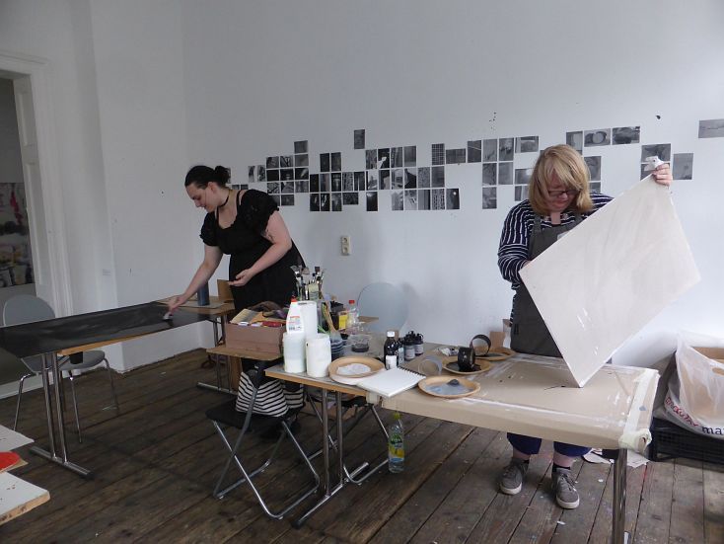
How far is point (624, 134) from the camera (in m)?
3.06
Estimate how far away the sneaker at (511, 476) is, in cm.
267.9
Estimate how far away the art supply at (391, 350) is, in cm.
233.0
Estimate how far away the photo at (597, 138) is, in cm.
310.8
